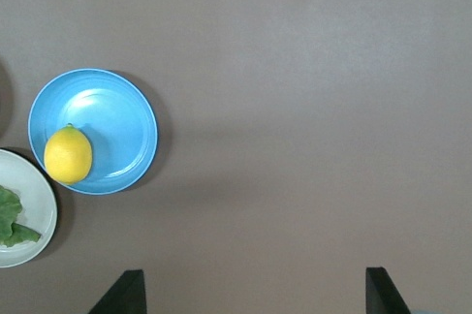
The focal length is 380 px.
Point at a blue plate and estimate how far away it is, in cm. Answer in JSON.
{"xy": [97, 101], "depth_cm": 59.6}
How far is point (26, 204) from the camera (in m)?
0.610
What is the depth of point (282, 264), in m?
0.649
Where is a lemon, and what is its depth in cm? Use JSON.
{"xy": [67, 149], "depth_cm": 54.8}
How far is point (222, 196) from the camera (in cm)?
63.0
